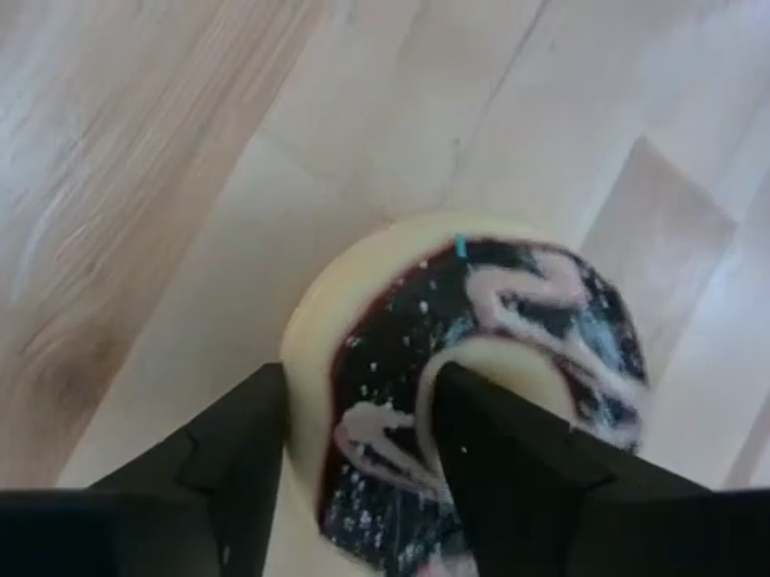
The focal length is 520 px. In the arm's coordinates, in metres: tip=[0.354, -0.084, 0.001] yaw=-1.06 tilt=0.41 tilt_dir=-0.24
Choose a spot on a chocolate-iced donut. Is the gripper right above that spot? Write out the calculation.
Chocolate-iced donut: at (390, 356)
Going straight down, the gripper lands at: (364, 384)
Gap right in the image ~ -0.002 m
Gap up in the image ~ 0.009 m
Image right, in the arm's axes = (cos(yaw), sin(yaw)) = (cos(-1.06), sin(-1.06)) = (0.489, -0.872)
Image up, in the arm's axes = (-sin(yaw), cos(yaw)) = (0.872, 0.489)
Move = gap right * image right + gap up * image up = -0.002 * (0.489, -0.872) + 0.009 * (0.872, 0.489) = (0.007, 0.006) m
Goal = tip + move = (0.354, -0.084) + (0.007, 0.006) = (0.361, -0.078) m
Length of the move = sqrt(0.007**2 + 0.006**2) = 0.009 m
Lined up (within 0.02 m)? 0.009 < 0.02, so yes
